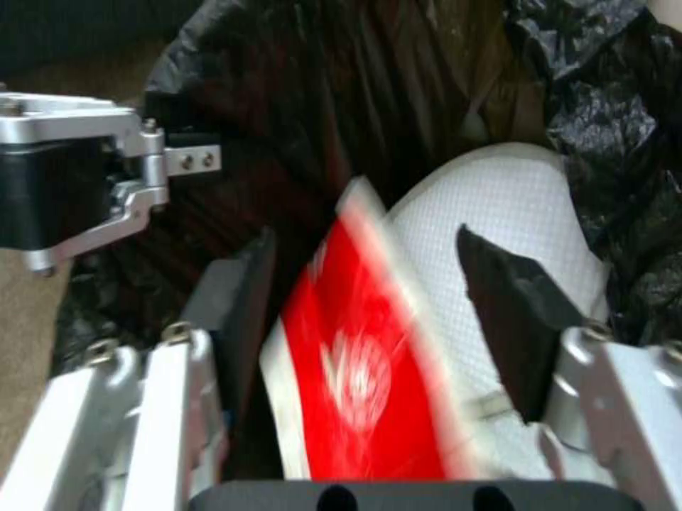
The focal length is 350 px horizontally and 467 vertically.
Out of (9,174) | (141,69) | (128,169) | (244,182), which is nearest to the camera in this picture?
(9,174)

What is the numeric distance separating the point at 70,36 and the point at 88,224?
0.501 m

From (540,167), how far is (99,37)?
588 mm

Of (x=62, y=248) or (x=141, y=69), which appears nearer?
(x=62, y=248)

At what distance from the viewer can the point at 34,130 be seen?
0.351 feet

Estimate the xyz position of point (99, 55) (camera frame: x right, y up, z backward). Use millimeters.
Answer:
(-376, 226, -529)

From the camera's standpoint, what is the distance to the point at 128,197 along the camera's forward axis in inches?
5.55

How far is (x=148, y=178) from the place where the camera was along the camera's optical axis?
0.147 metres

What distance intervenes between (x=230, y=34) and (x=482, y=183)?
0.459 feet

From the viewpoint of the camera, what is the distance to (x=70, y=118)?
117 mm

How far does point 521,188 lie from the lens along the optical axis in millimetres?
179

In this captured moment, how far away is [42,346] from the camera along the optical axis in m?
0.536

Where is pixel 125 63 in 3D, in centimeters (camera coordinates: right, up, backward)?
(-35.4, 23.0, -55.9)

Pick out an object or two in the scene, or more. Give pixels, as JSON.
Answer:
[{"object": "paper cup", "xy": [362, 369]}]

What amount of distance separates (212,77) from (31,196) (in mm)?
77

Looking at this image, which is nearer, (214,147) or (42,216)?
(42,216)

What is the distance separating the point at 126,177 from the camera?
14.4cm

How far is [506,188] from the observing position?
0.183 meters
